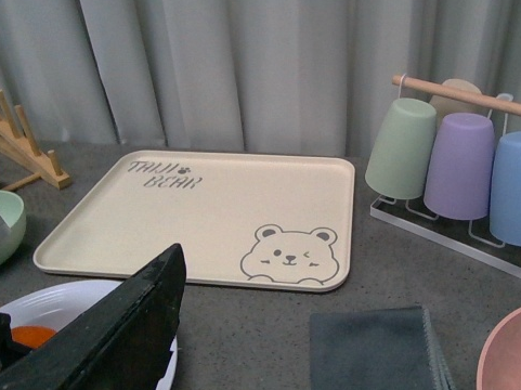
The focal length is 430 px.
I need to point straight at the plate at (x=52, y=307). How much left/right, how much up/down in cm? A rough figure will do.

Left 27 centimeters, then down 27 centimeters.

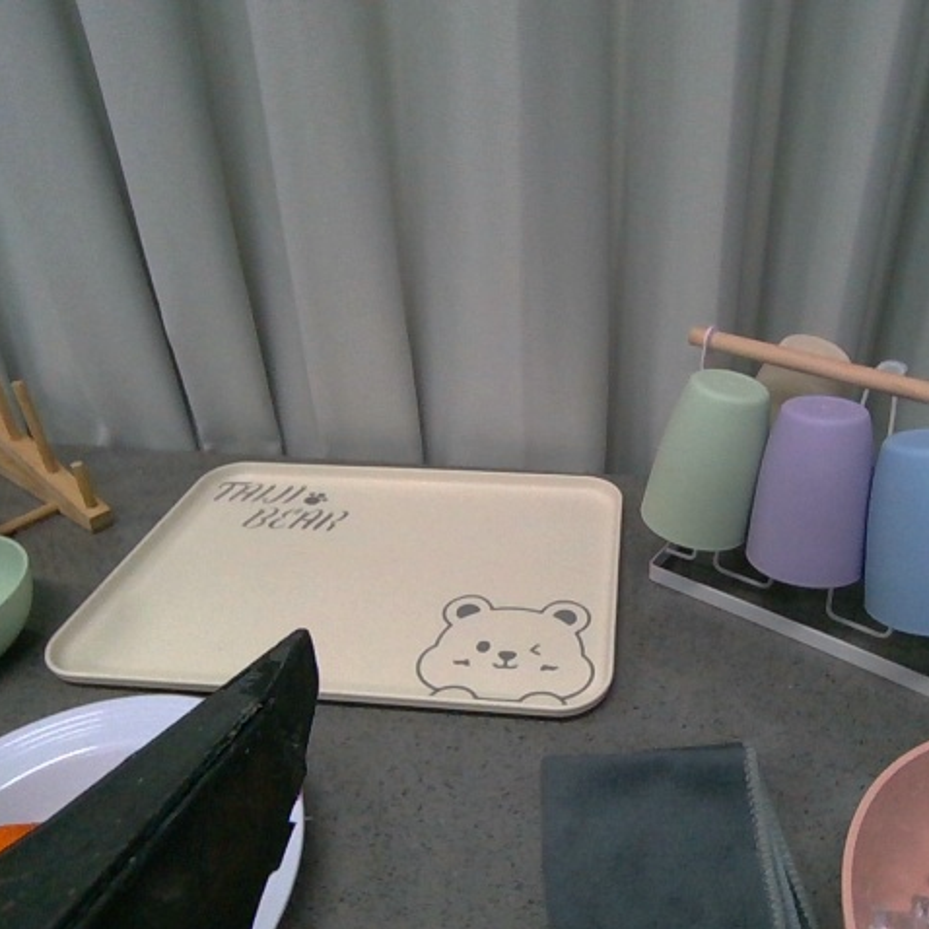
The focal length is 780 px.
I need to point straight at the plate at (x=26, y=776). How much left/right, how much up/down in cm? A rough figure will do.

Left 29 centimeters, then down 27 centimeters.

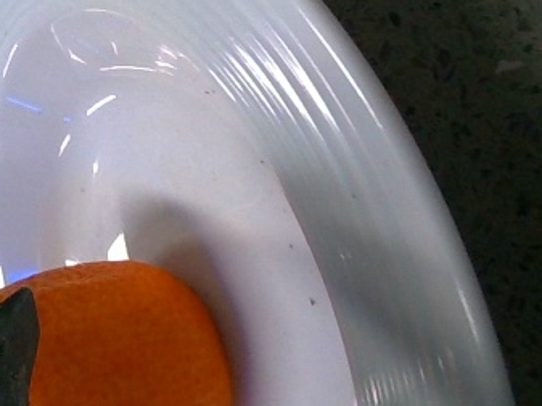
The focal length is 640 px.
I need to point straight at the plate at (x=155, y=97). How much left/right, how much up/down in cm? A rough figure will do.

Left 3 centimeters, then up 0 centimeters.

